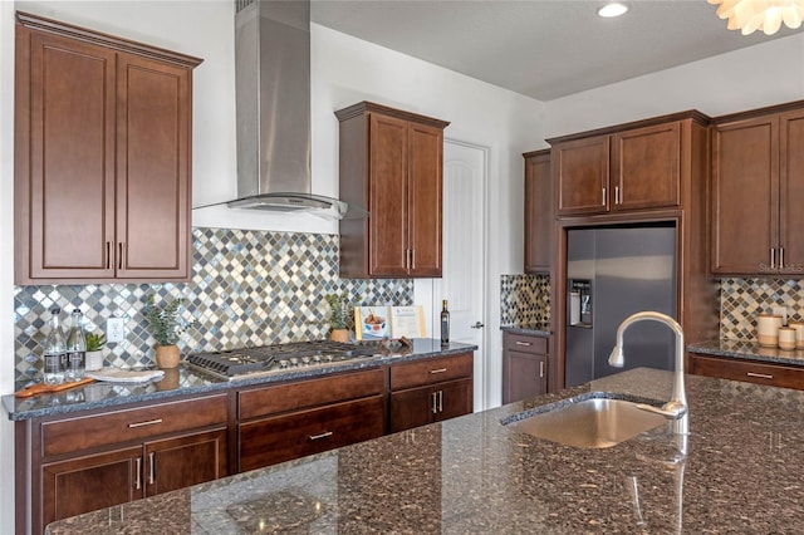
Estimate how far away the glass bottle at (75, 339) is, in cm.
239.5
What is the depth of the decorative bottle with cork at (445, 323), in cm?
367.9
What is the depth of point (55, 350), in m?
2.35
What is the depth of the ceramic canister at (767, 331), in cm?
357.6
